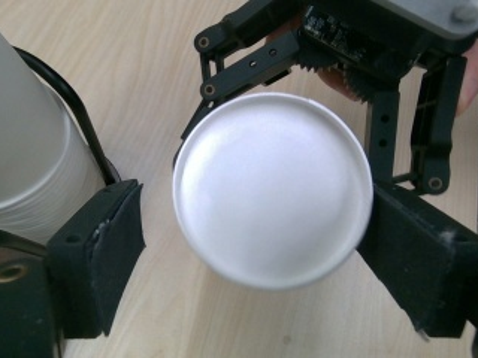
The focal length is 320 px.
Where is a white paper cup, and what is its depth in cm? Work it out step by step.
Location: (272, 190)
Edges: (174, 191), (371, 191)
Size in the image = 371 - 174 = 197 px
Actual size ~ 5.3 cm
Distance = focal length * actual size / size in the image = 320 * 5.3 / 197 = 8.6 cm
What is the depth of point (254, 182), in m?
0.089
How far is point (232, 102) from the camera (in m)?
0.087
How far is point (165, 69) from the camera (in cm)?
31.4
